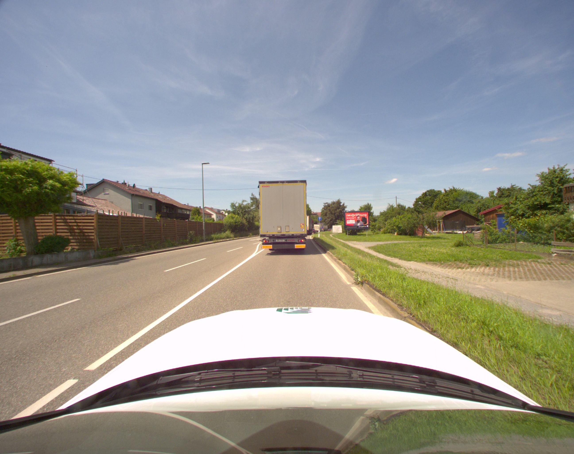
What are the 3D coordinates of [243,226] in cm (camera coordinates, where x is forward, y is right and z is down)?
(3406, -761, 3)

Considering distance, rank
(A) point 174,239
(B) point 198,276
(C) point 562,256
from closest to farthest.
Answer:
(B) point 198,276, (C) point 562,256, (A) point 174,239

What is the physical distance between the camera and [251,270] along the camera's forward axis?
7.76 m

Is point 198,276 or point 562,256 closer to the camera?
point 198,276

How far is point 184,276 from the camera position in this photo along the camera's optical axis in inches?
265

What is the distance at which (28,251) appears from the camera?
1057 centimetres

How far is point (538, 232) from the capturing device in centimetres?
1665

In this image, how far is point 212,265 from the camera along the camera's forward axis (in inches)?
342

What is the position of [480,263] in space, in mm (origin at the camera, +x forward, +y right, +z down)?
(10081, 8890, 1724)

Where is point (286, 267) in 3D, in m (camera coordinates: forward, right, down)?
(8.13, -0.16, 1.54)

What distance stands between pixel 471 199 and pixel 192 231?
62697 mm

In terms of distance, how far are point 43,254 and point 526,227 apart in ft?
98.4

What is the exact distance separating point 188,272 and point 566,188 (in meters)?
26.0

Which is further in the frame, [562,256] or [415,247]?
[415,247]

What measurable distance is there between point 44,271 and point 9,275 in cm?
79

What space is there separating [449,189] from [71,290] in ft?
239

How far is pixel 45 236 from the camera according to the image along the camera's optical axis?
10445 millimetres

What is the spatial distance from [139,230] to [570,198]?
99.4 ft

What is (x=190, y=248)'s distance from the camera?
1599 cm

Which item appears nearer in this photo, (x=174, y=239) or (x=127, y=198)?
(x=174, y=239)

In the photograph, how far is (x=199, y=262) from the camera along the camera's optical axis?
31.4 ft

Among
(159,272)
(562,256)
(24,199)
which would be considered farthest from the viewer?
(562,256)

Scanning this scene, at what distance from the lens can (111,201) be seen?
36636mm
